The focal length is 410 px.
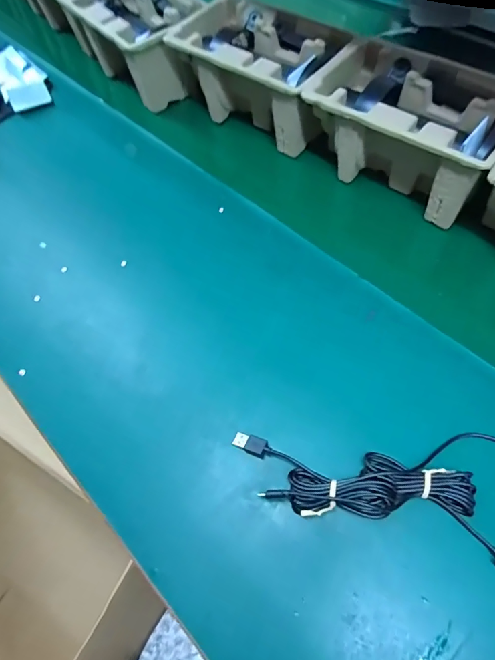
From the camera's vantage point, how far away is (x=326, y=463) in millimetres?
392

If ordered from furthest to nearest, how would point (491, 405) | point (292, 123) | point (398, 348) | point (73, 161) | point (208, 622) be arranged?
point (73, 161), point (292, 123), point (398, 348), point (491, 405), point (208, 622)

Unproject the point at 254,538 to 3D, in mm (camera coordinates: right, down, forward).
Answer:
(6, 176, 350)

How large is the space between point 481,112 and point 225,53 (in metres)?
0.317

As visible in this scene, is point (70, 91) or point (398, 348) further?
point (70, 91)

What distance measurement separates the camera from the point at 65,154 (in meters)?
0.618

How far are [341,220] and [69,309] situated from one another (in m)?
0.380

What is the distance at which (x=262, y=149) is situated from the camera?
597 millimetres

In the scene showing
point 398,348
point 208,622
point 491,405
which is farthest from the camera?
point 398,348

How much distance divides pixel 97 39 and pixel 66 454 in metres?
0.623

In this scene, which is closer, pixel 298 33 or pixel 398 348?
pixel 398 348

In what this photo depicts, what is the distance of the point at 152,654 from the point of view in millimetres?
450

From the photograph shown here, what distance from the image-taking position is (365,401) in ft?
1.430

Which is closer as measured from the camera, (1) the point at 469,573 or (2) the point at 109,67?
(1) the point at 469,573

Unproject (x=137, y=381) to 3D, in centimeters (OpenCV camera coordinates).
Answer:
(-11.3, 5.2, 42.7)

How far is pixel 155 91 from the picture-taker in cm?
61.8

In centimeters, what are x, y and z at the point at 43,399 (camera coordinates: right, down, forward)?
(-20.5, 7.0, 42.2)

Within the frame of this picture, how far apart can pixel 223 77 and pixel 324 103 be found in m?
0.167

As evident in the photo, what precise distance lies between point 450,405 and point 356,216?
0.289m

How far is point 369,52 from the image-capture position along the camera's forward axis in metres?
0.494

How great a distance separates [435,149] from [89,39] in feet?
1.938

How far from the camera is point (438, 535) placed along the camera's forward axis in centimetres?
34.9

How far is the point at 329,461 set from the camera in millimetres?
395
